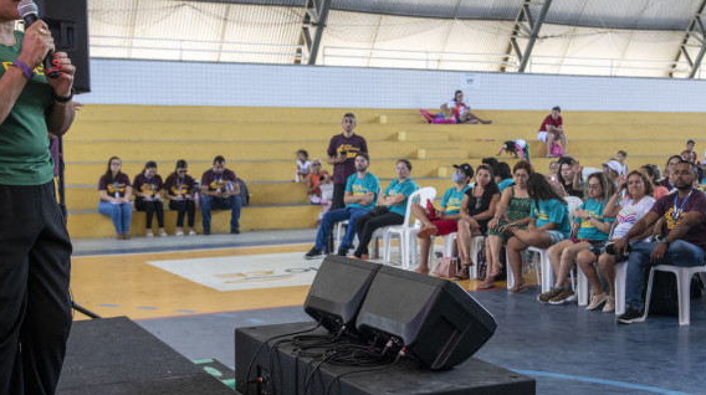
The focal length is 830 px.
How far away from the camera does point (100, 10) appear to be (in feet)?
43.9

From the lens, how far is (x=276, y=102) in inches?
530

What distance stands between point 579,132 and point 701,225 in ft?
30.7

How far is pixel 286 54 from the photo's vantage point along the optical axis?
1454 centimetres

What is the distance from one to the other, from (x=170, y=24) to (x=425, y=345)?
1235cm

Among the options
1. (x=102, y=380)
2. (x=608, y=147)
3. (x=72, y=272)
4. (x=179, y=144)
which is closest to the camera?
(x=102, y=380)

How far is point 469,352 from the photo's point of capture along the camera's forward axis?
8.13 ft

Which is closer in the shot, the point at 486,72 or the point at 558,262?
the point at 558,262

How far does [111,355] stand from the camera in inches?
133

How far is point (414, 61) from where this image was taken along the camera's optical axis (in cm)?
1543

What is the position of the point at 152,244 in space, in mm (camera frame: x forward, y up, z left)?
(9406, -522, 2240)

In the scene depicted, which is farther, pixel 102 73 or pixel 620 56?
pixel 620 56

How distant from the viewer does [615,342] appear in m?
4.45

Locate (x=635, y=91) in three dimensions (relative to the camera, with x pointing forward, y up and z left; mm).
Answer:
(15780, 2049, -5451)

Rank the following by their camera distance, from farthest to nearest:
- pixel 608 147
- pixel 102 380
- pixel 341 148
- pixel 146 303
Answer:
pixel 608 147 > pixel 341 148 > pixel 146 303 > pixel 102 380

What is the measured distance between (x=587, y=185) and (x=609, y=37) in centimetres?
1146

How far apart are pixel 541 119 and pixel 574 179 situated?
6890 mm

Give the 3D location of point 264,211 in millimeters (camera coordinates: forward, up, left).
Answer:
(10927, -187, 1158)

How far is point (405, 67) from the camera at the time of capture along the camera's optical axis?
580 inches

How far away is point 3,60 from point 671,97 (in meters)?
15.8

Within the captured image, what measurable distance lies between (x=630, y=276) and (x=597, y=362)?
1.24m

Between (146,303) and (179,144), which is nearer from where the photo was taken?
(146,303)

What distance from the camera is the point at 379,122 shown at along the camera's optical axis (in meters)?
13.5
